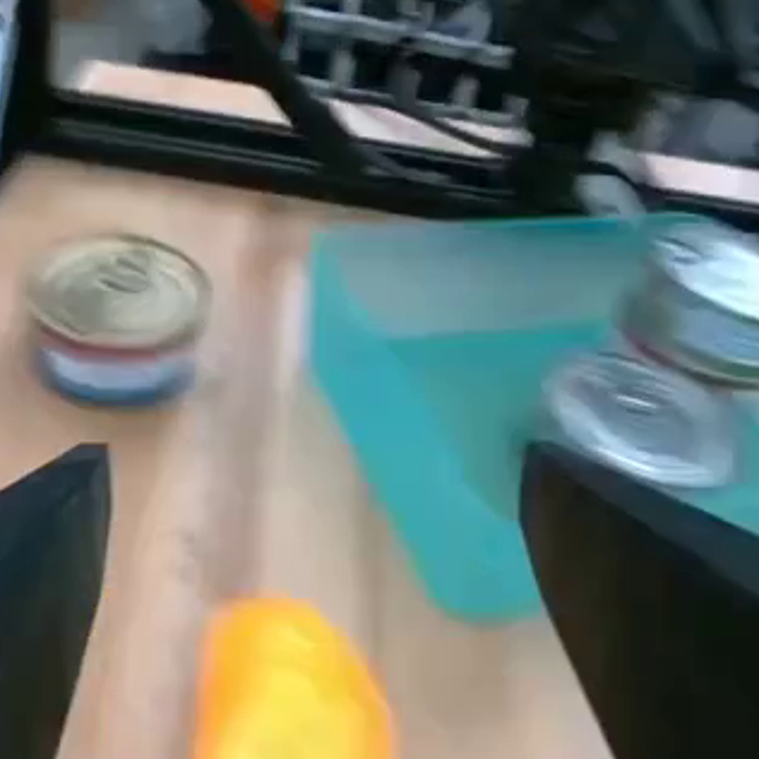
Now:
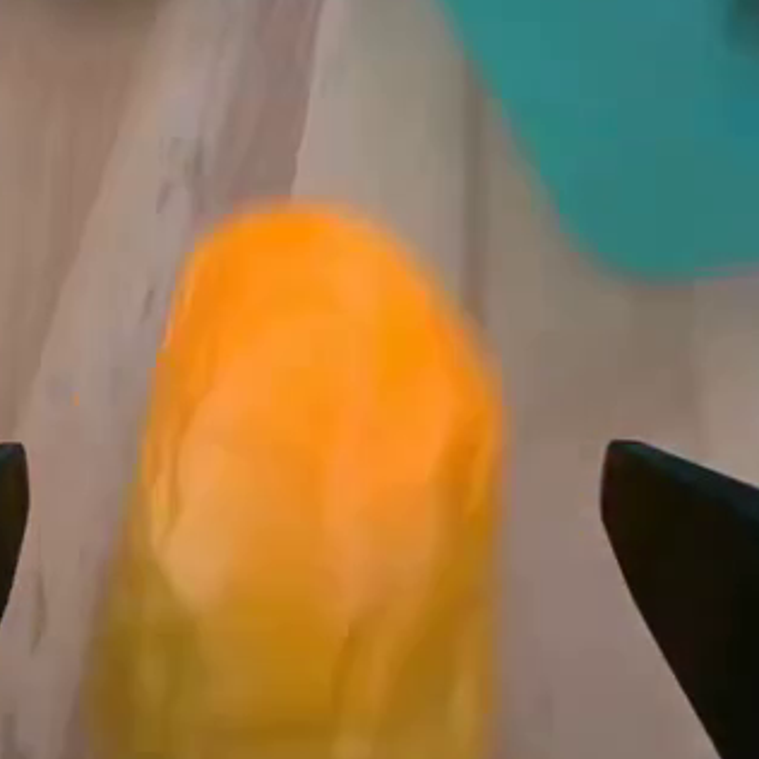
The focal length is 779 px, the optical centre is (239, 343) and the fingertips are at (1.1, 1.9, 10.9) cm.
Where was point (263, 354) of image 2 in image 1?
[260, 692]
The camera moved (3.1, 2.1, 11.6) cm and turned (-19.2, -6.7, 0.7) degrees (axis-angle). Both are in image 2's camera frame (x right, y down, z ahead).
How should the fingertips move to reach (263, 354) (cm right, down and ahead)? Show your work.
Same point in image 1: (260, 692)
Lens distortion: small
With the camera's turn undone = (260, 692) rotated by (19.2, 6.7, -0.7) degrees = (349, 411)
Parallax in x = 349 - 263 = 86 px
Pixels from centre = 349 - 239 = 110 px
Depth = (focal length * move right - pixels from centre * move ahead) / parallax = (779 * 3.1 - 110 * 11.6) / 86 = (2414.9 - 1276) / 86 = 1138.9 / 86 = 13.2 cm
Right of the camera = (x - centre x) * depth / focal length = (263 - 239) * 13.2 / 779 = 0.4 cm
Down from the camera = (y - centre y) * depth / focal length = (354 - 343) * 13.2 / 779 = 0.2 cm
Offset = (right, down, depth) - fingertips = (0.4, 0.2, 13.2) - (1.1, 1.9, 10.9) = (-0.7, -1.7, 2.3) cm
Would the fingertips close on that exact spot? no
